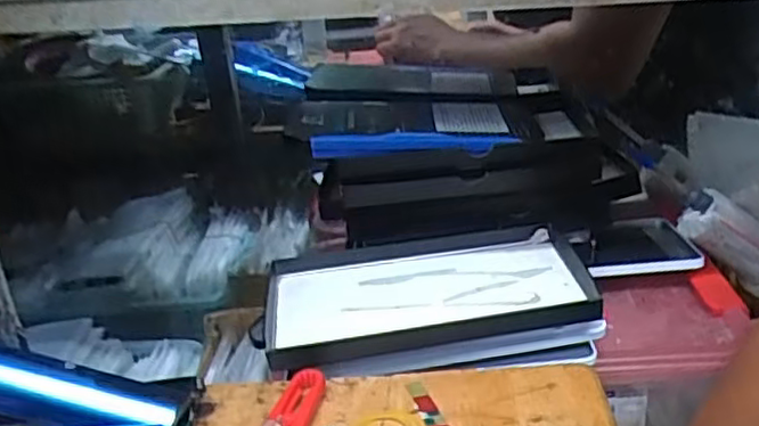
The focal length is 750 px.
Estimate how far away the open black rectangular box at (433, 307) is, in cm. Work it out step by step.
Edge pixels: (264, 320), (591, 275)
Real span ≈ 20.6 cm
Span in pixels = √((591 − 264)² + (320 − 275)²) = 330 px
Depth = focal length × real span / span in pixels = 750 × 20.6 / 330 = 46.8 cm
